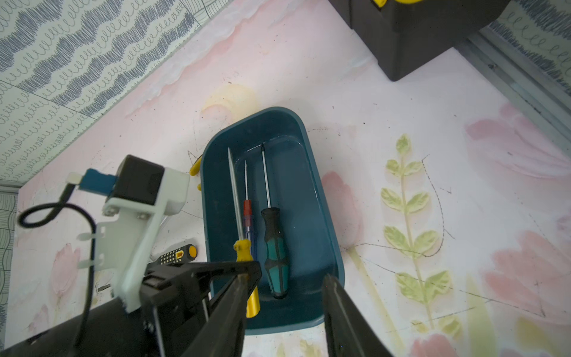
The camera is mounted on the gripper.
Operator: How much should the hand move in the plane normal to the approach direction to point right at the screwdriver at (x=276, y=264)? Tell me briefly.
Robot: Move 0.9 cm left and 12.2 cm down.
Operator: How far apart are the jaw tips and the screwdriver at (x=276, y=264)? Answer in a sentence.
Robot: Measured at the fingertips, my distance to the screwdriver at (x=276, y=264) is 17.1 cm.
